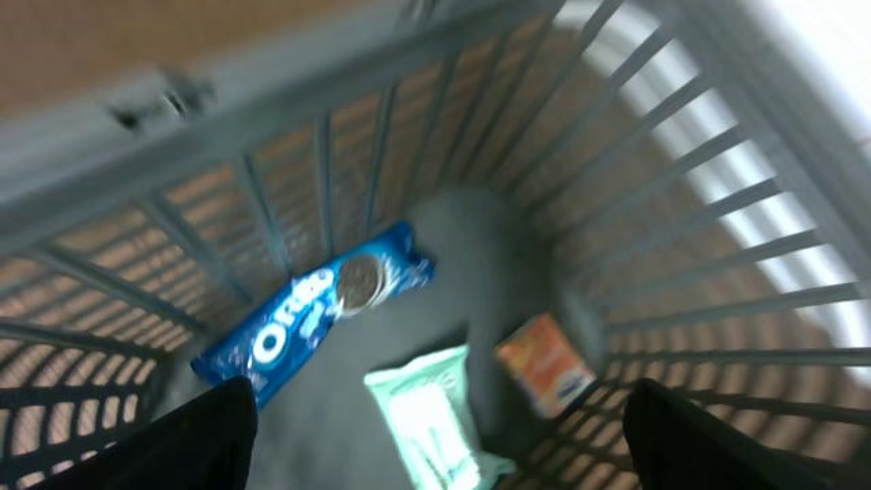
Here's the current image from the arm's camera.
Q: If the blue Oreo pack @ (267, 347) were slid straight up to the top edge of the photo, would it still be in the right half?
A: No.
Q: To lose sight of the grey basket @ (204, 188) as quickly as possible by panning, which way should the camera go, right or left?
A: Right.
